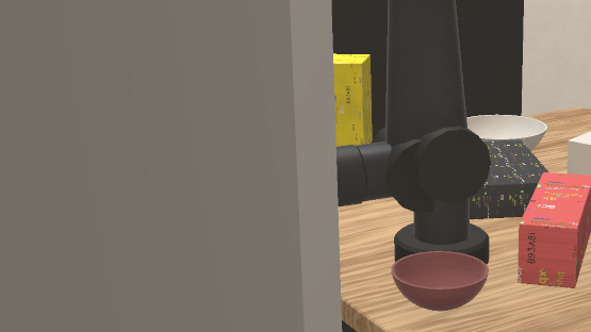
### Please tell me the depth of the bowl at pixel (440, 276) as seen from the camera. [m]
1.20 m

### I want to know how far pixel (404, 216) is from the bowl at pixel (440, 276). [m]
0.25 m

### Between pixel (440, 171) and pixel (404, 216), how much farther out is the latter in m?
0.25 m

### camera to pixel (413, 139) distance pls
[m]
1.21 m

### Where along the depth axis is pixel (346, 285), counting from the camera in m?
1.22 m

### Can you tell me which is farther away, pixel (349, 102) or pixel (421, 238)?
pixel (349, 102)

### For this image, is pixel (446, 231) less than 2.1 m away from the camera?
yes

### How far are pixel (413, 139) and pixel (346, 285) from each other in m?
0.19 m

